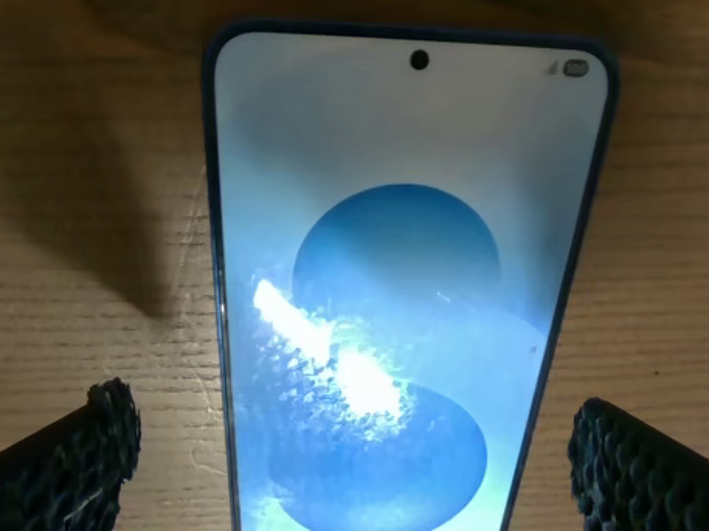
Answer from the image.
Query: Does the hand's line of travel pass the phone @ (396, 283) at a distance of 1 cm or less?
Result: no
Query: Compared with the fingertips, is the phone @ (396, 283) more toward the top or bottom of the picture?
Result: The phone @ (396, 283) is nearer the top of the picture than the fingertips.
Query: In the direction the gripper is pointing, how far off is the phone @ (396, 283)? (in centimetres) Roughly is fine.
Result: Depth-wise, along the approach, the phone @ (396, 283) lies in front of the fingers by 2 cm.
